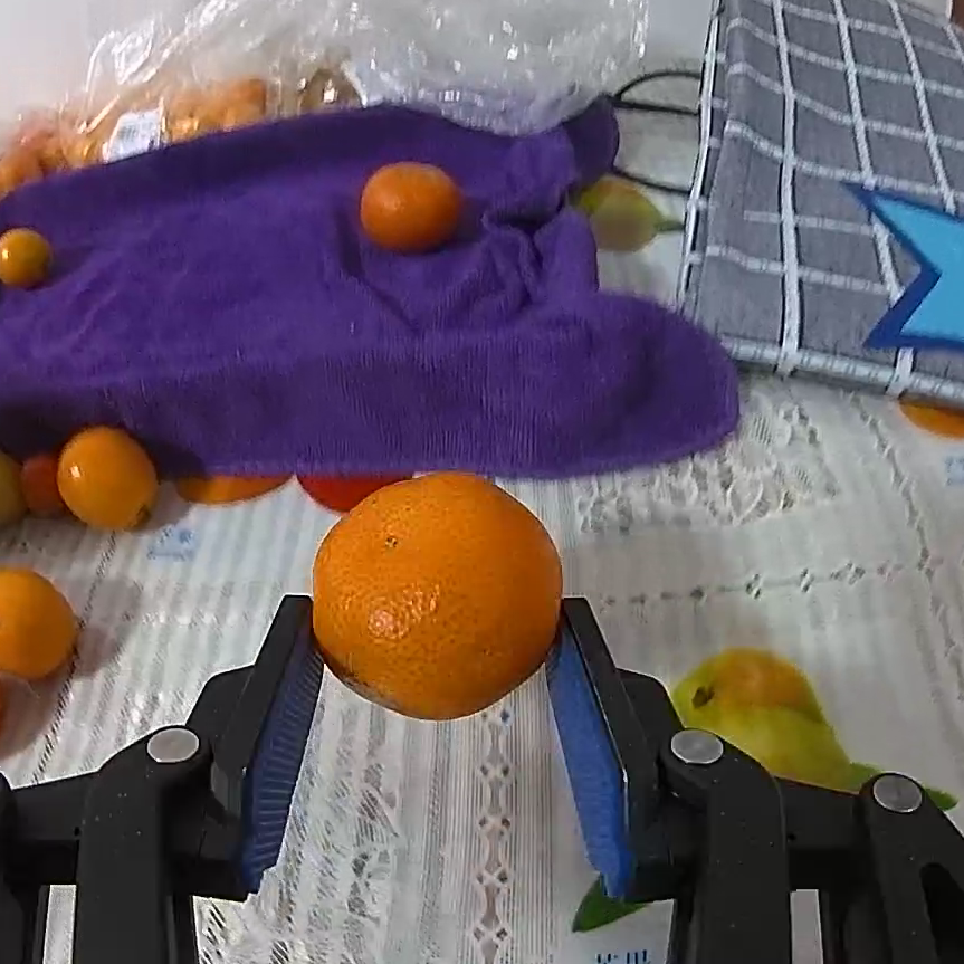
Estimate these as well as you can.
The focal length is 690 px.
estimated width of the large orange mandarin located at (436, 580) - 3.8 cm
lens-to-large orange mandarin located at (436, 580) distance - 9.7 cm
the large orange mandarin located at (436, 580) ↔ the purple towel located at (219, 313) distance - 20.9 cm
